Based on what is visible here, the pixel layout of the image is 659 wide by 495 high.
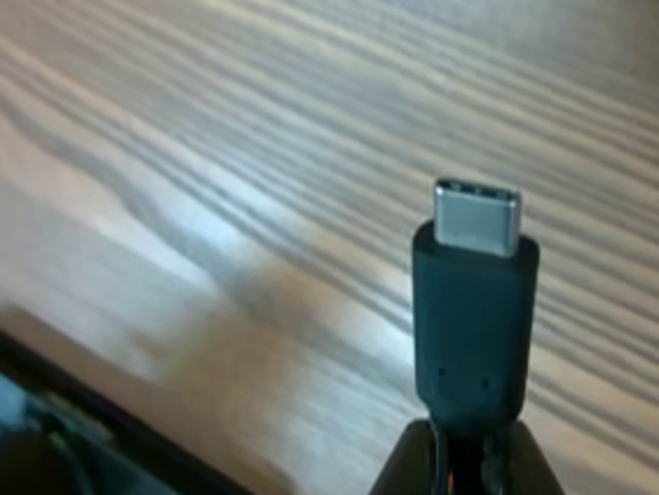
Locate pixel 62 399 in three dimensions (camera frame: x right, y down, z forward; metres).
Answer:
(-0.124, 0.071, 0.399)

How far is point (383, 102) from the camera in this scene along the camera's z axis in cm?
28.7

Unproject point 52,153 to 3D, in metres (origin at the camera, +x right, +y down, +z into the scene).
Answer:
(-0.131, -0.046, 0.392)

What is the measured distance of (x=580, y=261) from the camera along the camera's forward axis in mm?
258

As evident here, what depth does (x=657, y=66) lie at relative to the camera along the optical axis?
0.23 meters

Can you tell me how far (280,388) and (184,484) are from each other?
6.3 cm

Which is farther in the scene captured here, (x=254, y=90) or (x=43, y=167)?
(x=43, y=167)

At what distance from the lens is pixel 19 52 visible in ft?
1.28

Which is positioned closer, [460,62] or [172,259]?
[460,62]

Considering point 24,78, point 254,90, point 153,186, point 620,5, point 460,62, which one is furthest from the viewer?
point 24,78

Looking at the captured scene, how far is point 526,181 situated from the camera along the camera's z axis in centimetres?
26.3

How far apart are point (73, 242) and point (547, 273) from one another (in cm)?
23.9

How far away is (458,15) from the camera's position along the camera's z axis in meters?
0.26

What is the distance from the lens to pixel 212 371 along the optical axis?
1.204ft

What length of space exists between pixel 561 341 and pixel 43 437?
24.8 cm

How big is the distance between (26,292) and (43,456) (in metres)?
0.09

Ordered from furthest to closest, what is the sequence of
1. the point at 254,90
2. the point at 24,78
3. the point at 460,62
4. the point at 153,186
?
the point at 24,78 > the point at 153,186 > the point at 254,90 > the point at 460,62

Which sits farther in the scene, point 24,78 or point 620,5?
point 24,78

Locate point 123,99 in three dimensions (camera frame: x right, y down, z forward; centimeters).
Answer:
(-9.1, -6.7, 36.0)

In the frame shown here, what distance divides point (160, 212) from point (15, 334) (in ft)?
0.42

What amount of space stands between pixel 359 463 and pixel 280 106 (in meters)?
0.15

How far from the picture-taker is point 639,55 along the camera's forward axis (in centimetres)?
23.1

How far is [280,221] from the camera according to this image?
327mm
